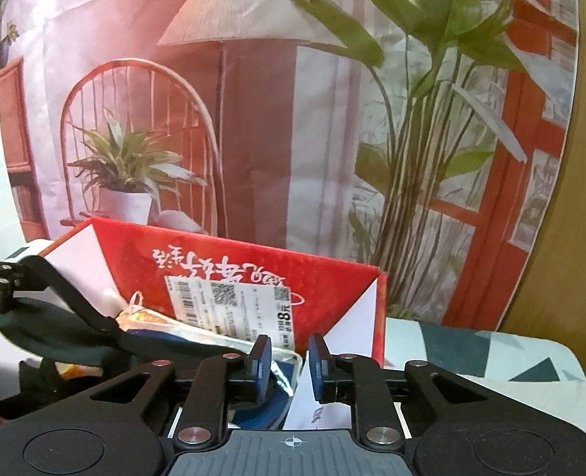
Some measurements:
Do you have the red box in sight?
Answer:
Yep.
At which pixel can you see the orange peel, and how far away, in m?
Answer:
No orange peel in this image.
